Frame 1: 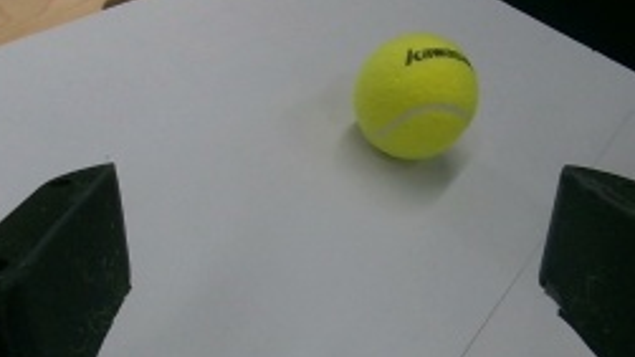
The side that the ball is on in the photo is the right.
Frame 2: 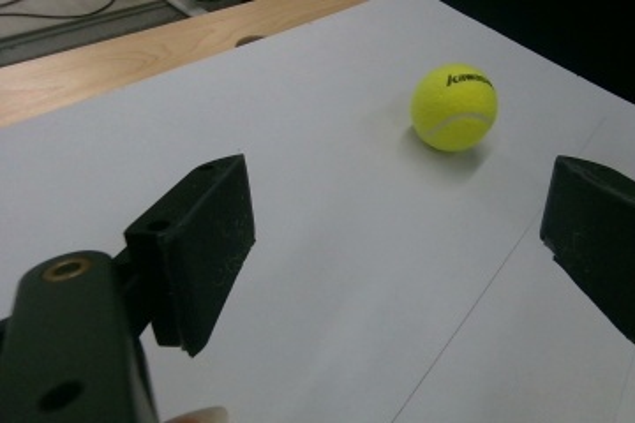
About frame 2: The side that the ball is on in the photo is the right.
